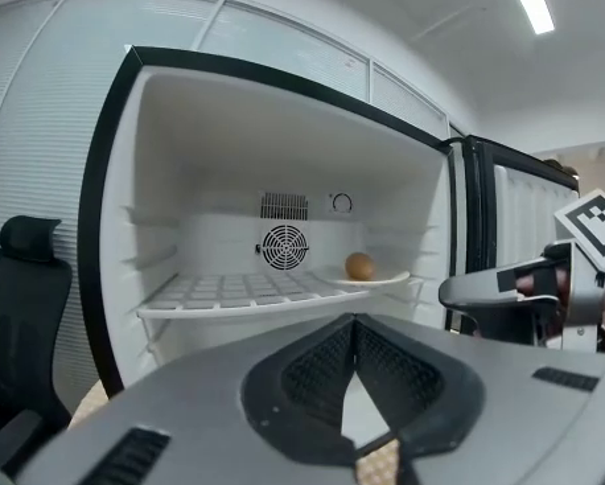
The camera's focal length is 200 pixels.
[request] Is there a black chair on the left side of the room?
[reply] Yes, a black chair with a headrest is on the left.
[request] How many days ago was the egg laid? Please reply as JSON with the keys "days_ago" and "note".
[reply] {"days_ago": null, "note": "The photo can't show when the egg was laid."}
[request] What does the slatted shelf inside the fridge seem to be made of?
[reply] It looks like it's made of white plastic or plastic-coated wire.
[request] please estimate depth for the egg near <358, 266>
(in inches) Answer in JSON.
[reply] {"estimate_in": 11.3}
